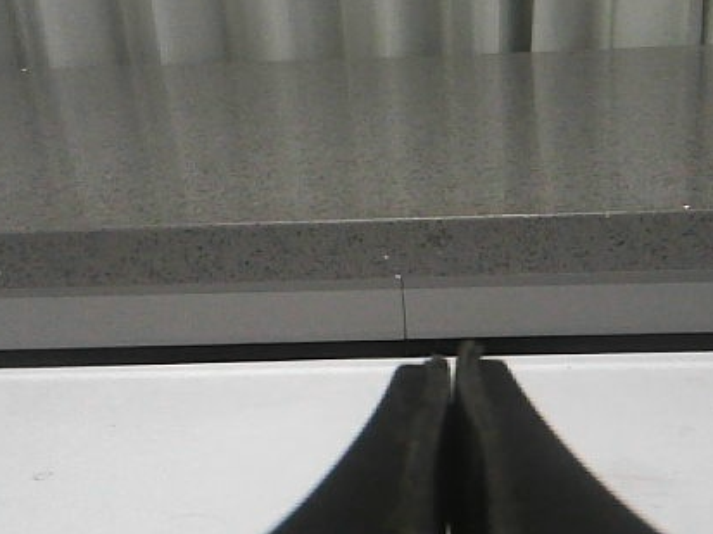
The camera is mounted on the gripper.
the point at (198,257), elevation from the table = 0.075 metres
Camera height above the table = 0.271 metres
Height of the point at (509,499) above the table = 0.217 metres
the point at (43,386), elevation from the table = 0.000 metres
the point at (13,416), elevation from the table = 0.000 metres
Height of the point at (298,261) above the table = 0.070 metres
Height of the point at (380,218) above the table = 0.095 metres
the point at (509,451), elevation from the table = 0.215 metres
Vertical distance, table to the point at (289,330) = 0.018 metres
